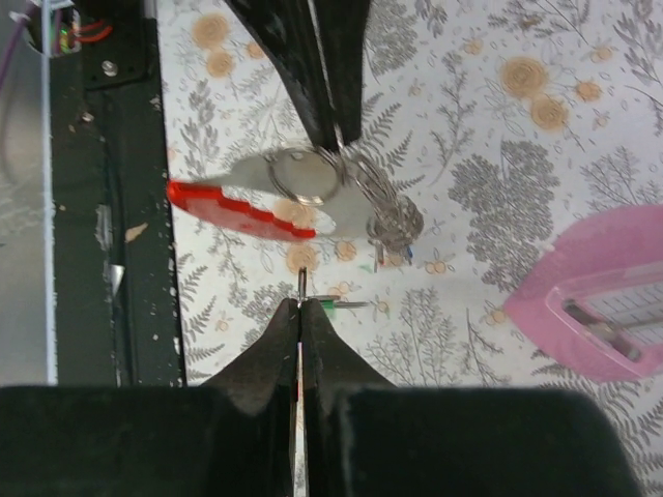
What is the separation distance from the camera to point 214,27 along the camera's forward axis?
1.472ft

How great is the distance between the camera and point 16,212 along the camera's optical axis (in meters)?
0.43

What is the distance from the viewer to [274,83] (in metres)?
0.43

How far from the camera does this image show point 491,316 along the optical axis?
0.37 metres

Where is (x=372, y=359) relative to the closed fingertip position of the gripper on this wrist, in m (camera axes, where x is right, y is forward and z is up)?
(0.044, 0.227, -0.073)

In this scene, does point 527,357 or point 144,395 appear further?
point 527,357

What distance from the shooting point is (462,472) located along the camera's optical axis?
1.20 inches

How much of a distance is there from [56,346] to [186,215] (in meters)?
0.17

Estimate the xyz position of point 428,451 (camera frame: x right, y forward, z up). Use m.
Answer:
(0.007, 0.031, -0.014)

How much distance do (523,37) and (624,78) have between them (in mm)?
91

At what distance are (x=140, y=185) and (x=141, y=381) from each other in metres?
0.18

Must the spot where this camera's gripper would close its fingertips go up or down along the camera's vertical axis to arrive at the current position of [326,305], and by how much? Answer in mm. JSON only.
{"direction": "down", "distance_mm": 30}

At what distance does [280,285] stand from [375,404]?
36.4 centimetres

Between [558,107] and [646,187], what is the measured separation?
98 millimetres

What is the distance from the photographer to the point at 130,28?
1.478ft

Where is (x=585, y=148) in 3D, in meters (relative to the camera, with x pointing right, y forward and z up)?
(0.215, 0.393, 0.085)

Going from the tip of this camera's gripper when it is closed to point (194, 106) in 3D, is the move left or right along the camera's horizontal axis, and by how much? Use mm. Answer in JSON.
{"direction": "left", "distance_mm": 125}

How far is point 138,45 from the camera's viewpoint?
44.6 cm

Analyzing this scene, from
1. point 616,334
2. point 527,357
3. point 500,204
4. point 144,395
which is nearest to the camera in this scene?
point 144,395

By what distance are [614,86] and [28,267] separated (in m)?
0.56

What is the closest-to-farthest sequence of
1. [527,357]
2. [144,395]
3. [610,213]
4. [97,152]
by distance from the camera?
[144,395] < [610,213] < [527,357] < [97,152]

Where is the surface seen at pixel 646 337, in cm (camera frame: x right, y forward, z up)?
(18.1, 26.6, -5.1)

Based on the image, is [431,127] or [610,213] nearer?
[610,213]

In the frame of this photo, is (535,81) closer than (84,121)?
Yes

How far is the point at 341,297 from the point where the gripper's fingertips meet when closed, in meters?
0.24

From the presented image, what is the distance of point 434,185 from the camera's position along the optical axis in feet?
1.31

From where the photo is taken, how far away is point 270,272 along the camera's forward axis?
396 millimetres
